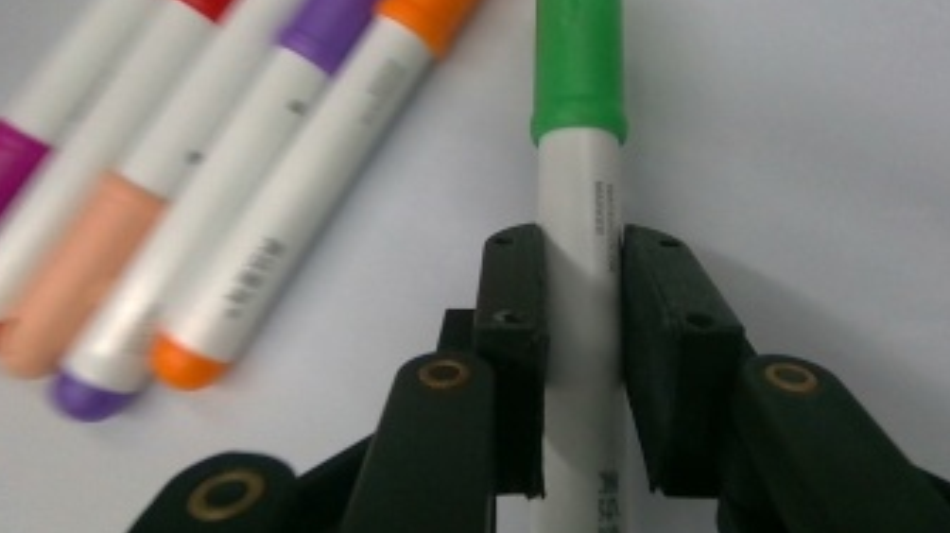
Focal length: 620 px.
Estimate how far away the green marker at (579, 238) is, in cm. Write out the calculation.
Actual size ≈ 1.1 cm
Edge pixels: (545, 238), (619, 238)
Size in the image = 619 - 545 = 74 px
Depth = focal length * actual size / size in the image = 620 * 1.1 / 74 = 9.2 cm
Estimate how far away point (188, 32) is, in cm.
14.2
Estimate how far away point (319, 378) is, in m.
0.13
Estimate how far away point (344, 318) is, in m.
0.14
